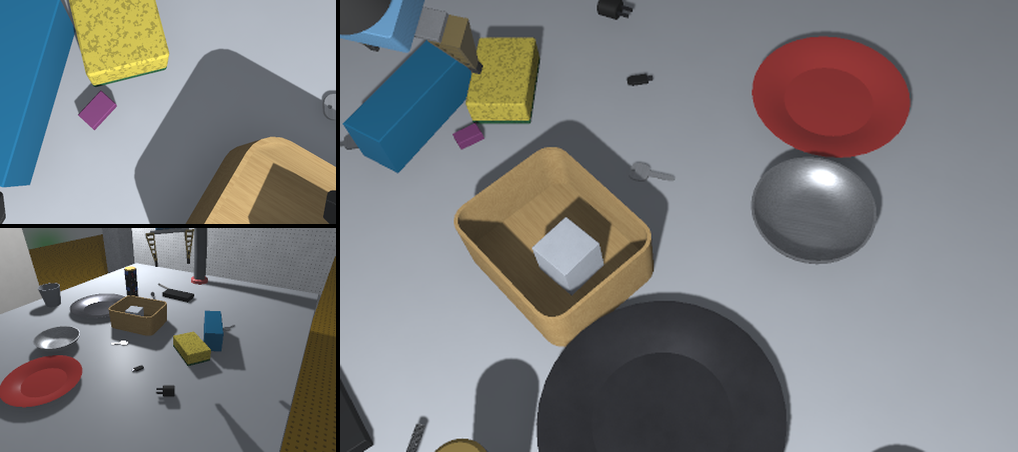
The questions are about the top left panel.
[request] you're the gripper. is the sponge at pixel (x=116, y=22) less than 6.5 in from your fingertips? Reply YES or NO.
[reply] NO
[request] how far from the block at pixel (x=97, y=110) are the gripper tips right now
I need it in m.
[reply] 0.230
